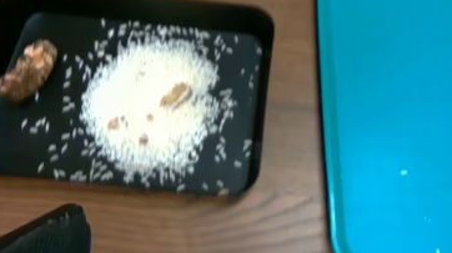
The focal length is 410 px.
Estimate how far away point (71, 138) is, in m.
0.368
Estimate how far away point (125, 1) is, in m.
0.400
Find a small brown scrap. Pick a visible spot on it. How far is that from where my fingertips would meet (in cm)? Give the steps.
Where the fingertips would meet: at (280, 226), depth ≈ 9.5 cm
Small brown scrap: at (24, 80), depth ≈ 36.3 cm
Ahead = object depth - fingertip depth = 36.3 - 9.5 = 26.8 cm
Right of the fingertips ≈ -23.3 cm
Down from the fingertips ≈ -3.7 cm
Straight-line distance = √(ahead² + right² + down²) = √(26.8² + (-23.3)² + (-3.7)²) = 35.7 cm
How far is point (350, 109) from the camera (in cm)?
40.2
